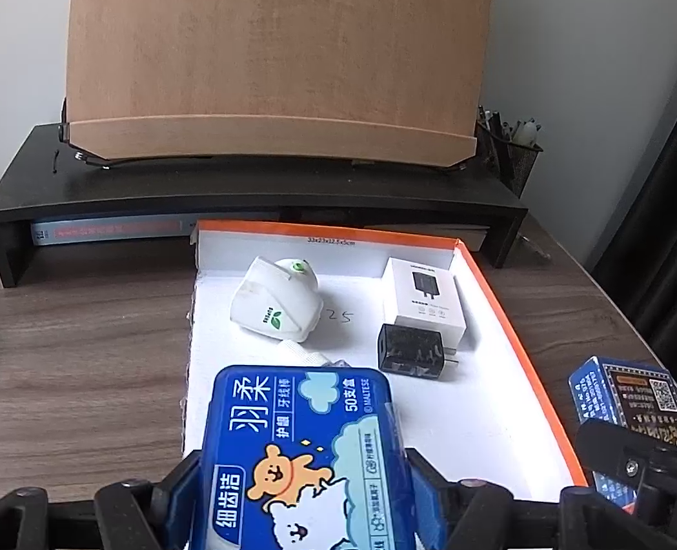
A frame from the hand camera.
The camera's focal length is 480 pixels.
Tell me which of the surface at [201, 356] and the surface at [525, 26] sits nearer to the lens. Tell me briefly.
Should be the surface at [201, 356].

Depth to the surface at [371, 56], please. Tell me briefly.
I'd estimate 16.2 in.

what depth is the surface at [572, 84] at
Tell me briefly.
The surface at [572, 84] sits about 24.9 in away.

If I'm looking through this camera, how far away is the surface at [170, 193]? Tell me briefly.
That's 13.7 in.

